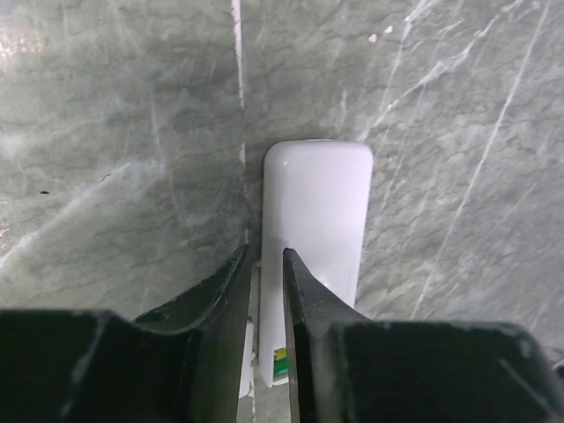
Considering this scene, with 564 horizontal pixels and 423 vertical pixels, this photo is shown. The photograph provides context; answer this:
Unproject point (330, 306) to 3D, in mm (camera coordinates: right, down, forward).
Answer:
(12, 23, 85)

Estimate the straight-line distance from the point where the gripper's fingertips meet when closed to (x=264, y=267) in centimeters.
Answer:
2.0

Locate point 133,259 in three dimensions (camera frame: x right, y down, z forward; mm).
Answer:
(-62, 19, 144)

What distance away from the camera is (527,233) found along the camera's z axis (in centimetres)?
30.0

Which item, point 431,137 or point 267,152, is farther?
point 431,137

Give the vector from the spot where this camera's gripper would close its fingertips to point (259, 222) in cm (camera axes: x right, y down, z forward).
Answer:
(-0.4, -1.3, 1.8)

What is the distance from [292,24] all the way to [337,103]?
0.137ft

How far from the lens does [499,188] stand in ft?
0.841

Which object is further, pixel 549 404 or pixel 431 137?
pixel 431 137

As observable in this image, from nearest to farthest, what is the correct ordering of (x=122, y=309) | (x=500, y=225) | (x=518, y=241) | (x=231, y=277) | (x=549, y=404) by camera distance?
(x=549, y=404), (x=231, y=277), (x=122, y=309), (x=500, y=225), (x=518, y=241)

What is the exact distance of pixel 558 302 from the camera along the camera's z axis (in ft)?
1.268

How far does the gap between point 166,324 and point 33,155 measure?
8.8 centimetres

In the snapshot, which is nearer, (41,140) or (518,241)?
(41,140)

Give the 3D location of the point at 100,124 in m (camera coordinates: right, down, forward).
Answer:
(-0.065, -0.032, 0.123)

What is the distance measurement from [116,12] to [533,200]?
1.063 ft

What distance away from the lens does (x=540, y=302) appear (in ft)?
1.191

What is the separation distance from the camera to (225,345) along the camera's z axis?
0.078 meters

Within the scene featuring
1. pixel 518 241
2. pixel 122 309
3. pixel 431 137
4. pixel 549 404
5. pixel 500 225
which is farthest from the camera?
pixel 518 241

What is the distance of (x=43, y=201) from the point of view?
122 mm

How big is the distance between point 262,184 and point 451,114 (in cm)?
13.0

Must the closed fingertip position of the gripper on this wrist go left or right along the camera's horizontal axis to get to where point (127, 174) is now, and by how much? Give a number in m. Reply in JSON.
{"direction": "left", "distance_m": 0.053}

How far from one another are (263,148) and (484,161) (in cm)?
17.0

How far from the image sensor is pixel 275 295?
16.8 cm

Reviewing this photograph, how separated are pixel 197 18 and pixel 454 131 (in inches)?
6.48

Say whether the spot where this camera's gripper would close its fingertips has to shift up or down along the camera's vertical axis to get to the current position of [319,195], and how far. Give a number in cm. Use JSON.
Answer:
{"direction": "up", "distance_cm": 2.6}

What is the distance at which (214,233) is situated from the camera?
0.157 meters

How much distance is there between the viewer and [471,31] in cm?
19.4
